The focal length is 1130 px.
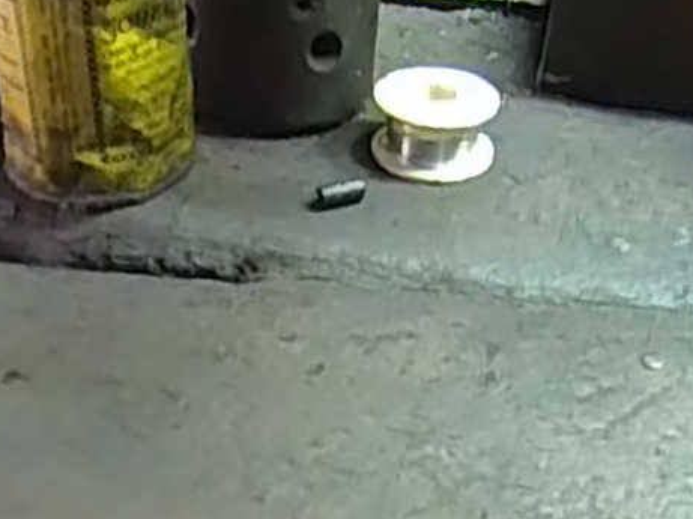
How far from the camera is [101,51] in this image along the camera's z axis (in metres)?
0.42

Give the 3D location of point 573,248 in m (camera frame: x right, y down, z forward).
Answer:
(0.090, -0.004, 0.446)

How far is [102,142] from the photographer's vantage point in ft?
1.45

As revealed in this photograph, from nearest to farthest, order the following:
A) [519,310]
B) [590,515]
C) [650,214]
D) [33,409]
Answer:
[590,515]
[33,409]
[519,310]
[650,214]

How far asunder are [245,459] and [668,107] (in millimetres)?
295

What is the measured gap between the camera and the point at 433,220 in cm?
45.6

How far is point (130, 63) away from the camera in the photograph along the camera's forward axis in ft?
1.41

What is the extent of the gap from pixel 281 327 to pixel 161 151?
0.329 feet

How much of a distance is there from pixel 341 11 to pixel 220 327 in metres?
0.15

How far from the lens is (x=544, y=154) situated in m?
0.51

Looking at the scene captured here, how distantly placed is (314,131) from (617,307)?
166mm

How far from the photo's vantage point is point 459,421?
0.37m

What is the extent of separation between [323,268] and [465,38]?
0.712 ft

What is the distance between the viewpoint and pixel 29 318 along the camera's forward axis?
41.2 cm

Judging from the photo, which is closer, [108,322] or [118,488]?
[118,488]

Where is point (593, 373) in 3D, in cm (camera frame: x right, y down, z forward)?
(8.5, 4.0, 38.7)

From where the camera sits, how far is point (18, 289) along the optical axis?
0.42 metres

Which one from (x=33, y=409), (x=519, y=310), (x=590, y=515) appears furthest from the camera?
(x=519, y=310)

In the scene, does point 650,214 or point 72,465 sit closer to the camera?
point 72,465

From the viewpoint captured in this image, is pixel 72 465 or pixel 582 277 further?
pixel 582 277

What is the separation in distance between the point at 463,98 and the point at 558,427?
171 mm

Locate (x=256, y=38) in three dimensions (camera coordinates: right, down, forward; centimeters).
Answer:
(-3.8, -9.4, 48.2)

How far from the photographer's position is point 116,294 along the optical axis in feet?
1.39
